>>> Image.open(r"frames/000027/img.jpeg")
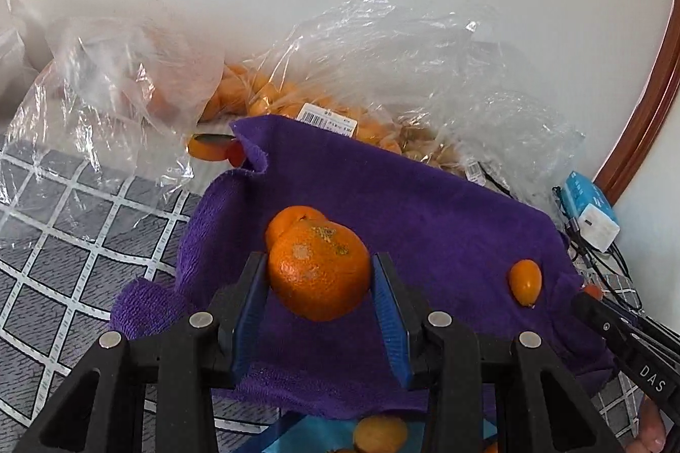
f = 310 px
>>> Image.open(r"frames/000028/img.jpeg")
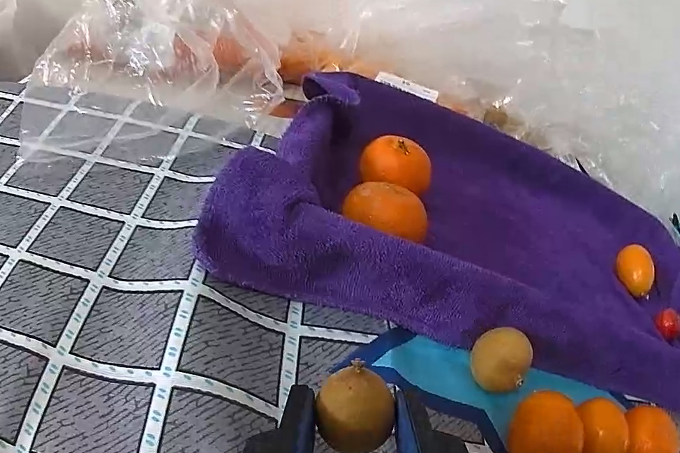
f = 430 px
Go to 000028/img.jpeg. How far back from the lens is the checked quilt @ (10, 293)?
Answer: about 0.128 m
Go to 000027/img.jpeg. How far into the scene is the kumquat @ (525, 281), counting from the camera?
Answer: about 0.211 m
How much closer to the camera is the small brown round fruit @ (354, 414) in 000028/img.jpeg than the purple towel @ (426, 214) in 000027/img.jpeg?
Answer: 0.168 m
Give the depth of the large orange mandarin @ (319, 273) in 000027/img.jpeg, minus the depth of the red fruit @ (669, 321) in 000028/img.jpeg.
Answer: -0.143 m
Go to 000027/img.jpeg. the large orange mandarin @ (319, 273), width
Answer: about 0.037 m
